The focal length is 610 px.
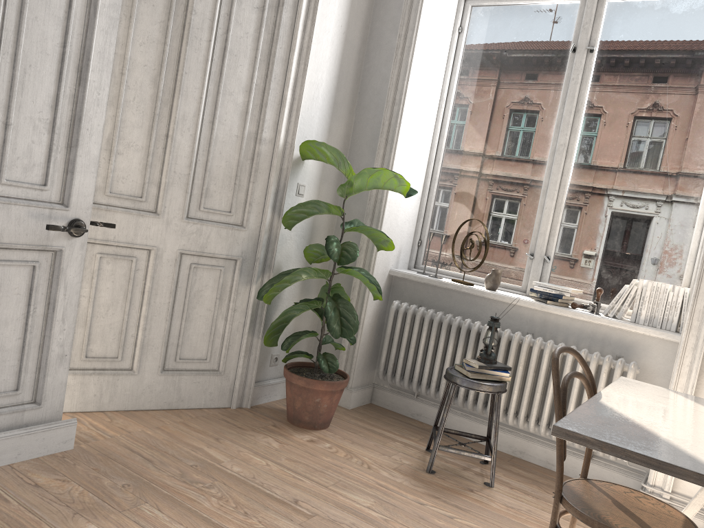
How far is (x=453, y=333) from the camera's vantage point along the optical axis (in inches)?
147

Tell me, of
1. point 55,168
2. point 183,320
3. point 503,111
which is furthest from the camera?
point 503,111

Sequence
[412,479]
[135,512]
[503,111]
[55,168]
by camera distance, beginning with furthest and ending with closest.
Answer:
[503,111] → [412,479] → [55,168] → [135,512]

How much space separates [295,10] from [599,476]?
3.11m

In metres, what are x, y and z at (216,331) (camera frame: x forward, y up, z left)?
(3.50, -0.36, 0.78)

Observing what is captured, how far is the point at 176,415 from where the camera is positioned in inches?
132

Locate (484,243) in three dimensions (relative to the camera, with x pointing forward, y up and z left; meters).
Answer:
(4.08, 0.18, -0.89)

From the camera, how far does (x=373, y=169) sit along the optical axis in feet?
11.0

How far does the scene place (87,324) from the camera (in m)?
3.10

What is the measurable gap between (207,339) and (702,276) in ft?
8.53

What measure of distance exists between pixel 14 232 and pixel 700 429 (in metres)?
2.53

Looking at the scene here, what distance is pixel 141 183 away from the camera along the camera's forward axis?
3.14m

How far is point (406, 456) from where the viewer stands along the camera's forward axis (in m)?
3.35

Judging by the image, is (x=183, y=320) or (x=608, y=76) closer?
(x=183, y=320)

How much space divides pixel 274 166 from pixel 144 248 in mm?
859

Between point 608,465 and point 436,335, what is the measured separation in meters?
1.21

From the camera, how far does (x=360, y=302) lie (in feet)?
13.1

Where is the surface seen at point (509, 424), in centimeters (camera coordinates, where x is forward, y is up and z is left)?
(355, -90, -92)

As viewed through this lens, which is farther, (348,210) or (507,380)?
(348,210)

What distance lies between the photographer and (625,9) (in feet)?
11.9

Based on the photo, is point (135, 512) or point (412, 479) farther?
point (412, 479)

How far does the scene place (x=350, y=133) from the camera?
13.3 ft

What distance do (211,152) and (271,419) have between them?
1552 mm
